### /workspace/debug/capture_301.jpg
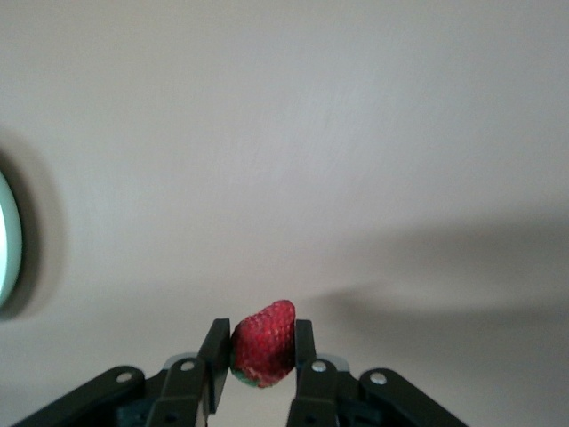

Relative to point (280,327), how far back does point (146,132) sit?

11.5 cm

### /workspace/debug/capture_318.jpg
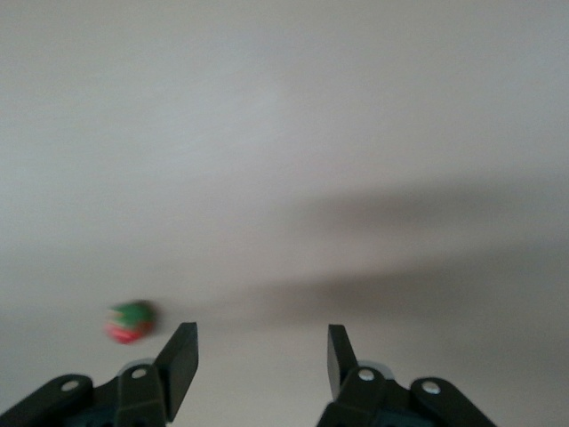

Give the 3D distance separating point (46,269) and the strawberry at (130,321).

8.9 cm

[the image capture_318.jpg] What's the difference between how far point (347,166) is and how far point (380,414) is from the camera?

14.7 cm

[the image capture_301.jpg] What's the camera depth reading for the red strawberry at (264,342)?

14.6 cm

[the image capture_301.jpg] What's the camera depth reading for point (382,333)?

22.0 cm

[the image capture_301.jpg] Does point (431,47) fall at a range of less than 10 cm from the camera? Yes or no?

no

